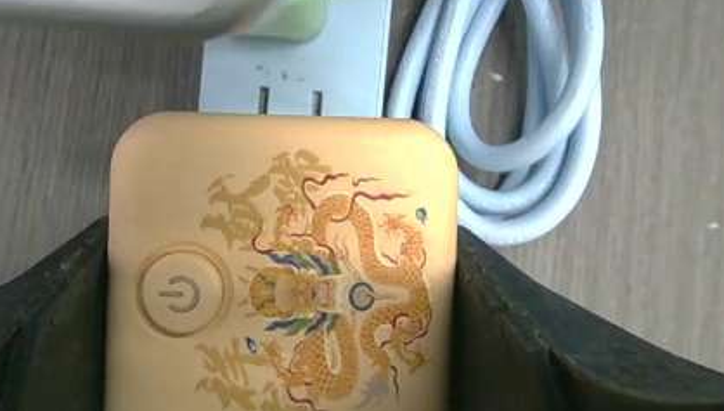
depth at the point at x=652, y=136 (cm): 23.2
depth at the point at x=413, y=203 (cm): 11.6
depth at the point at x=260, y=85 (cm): 17.7
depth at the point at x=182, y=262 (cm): 11.2
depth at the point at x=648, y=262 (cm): 22.9
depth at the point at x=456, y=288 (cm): 12.3
